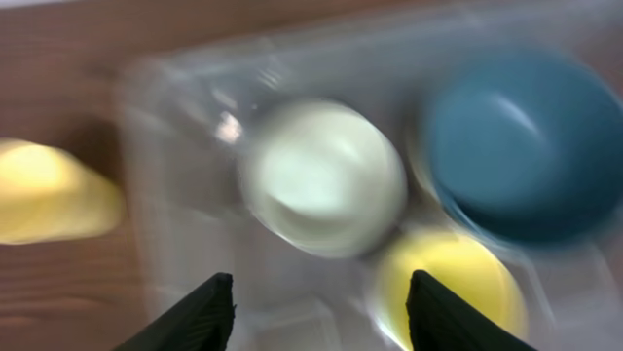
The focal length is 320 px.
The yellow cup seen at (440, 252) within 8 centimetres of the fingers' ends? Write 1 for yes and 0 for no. 0
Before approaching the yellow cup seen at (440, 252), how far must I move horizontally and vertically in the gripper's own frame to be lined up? 8.3 centimetres right / 6.1 centimetres down
